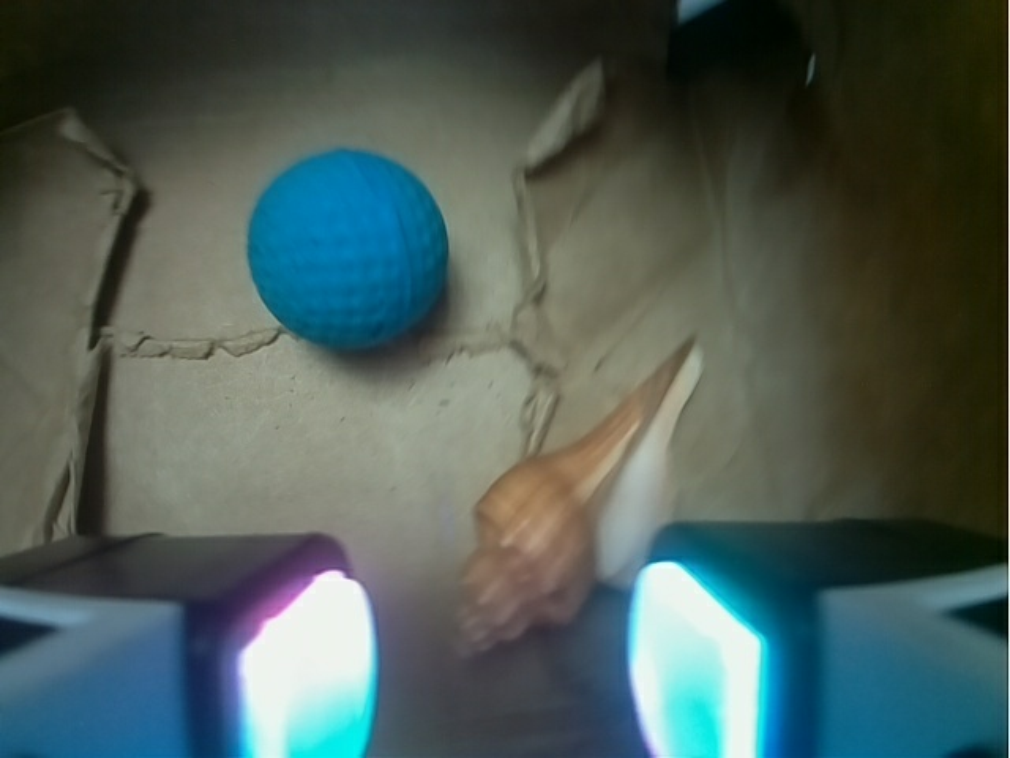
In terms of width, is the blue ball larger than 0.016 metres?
Yep.

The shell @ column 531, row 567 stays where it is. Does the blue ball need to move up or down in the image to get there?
Down.

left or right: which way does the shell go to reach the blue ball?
Left.

